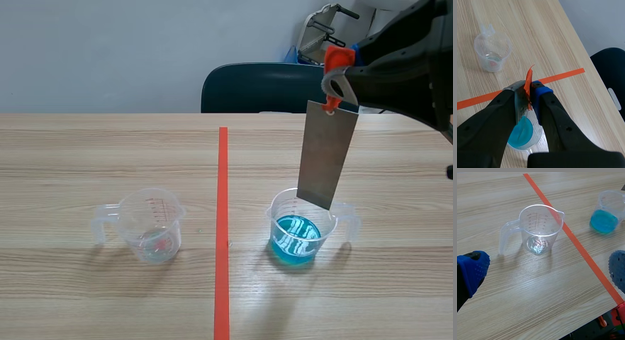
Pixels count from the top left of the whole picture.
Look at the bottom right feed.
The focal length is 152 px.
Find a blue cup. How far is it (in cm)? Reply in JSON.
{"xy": [609, 213], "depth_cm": 38.5}
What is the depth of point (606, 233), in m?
0.438
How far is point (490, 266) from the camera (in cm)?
33.9
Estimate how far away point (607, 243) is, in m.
0.419
